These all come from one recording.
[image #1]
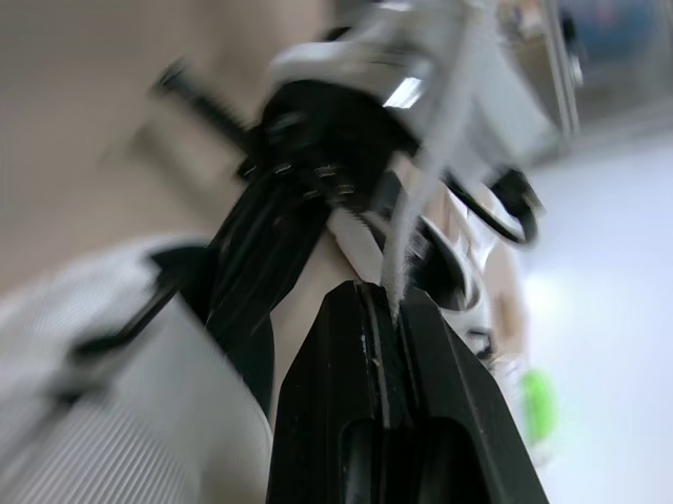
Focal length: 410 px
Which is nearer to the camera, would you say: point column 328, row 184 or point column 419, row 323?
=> point column 419, row 323
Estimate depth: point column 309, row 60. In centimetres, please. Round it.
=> 12
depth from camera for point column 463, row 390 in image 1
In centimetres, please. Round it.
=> 6
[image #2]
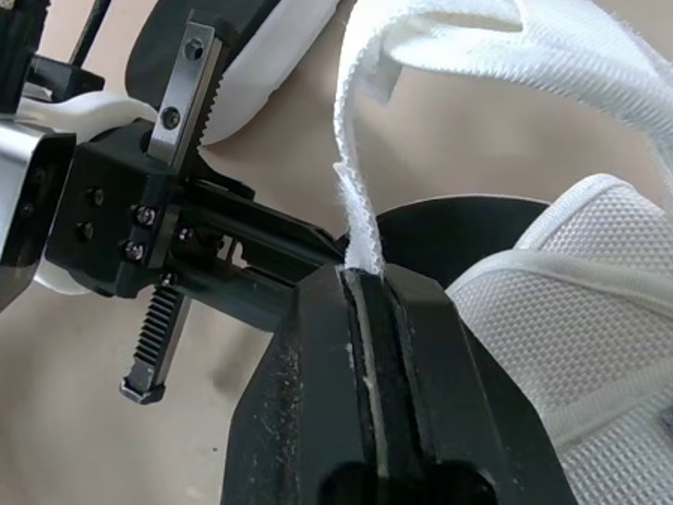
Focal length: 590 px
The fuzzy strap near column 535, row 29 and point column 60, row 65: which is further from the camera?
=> point column 60, row 65
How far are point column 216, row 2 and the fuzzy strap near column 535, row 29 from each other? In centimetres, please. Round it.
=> 19
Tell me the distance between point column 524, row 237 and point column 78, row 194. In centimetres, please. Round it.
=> 11
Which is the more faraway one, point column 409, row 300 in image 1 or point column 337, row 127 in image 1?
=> point column 337, row 127 in image 1
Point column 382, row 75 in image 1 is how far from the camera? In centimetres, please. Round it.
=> 11
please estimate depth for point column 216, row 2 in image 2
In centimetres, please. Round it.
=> 24
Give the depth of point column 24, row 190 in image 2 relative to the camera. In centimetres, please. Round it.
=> 11
